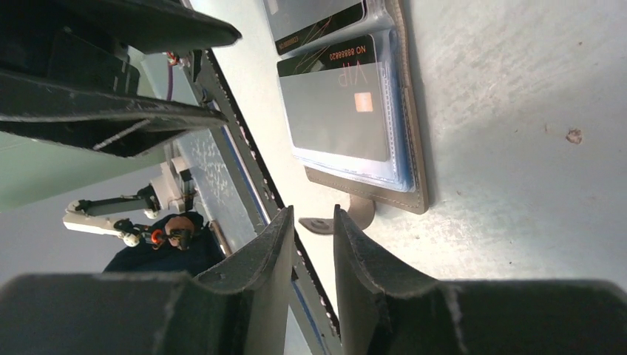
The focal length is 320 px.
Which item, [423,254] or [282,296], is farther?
[423,254]

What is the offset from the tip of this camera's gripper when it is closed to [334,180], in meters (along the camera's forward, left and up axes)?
(0.049, -0.013, 0.015)

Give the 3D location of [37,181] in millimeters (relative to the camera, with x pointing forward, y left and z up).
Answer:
(1671, 1479, -21)

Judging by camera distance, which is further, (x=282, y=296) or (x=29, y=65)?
(x=29, y=65)

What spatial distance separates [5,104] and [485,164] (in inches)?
7.63

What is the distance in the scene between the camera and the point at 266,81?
246 millimetres

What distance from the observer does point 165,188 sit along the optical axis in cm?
102.0

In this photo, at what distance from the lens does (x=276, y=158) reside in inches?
11.37

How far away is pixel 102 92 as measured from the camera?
148mm

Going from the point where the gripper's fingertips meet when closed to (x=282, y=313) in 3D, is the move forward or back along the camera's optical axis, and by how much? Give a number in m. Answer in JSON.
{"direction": "back", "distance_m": 0.056}

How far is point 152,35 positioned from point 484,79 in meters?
0.175

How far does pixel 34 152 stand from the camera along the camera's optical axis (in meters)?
1.526

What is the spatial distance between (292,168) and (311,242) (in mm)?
71

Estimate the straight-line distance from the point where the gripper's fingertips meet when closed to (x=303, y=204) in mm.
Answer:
124

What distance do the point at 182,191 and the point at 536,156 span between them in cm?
91.7

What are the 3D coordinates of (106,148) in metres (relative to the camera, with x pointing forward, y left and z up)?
(0.185, 0.122, 0.017)

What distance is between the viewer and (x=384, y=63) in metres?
0.127

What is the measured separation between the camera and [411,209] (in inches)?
5.87

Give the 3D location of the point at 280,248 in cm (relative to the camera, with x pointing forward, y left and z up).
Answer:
(9.5, 1.1, -2.1)

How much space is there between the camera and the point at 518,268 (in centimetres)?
11.9

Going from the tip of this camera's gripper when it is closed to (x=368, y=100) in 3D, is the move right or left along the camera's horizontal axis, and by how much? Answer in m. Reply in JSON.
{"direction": "right", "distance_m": 0.025}

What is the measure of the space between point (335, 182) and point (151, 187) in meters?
0.994

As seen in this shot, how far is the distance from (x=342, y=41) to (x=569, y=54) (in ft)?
0.280

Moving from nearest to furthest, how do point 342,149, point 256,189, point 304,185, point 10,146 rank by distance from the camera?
point 342,149
point 304,185
point 256,189
point 10,146

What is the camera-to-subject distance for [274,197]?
0.327 meters

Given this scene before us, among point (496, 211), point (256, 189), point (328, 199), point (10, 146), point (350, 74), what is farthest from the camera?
point (10, 146)

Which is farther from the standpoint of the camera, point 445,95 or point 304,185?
point 304,185
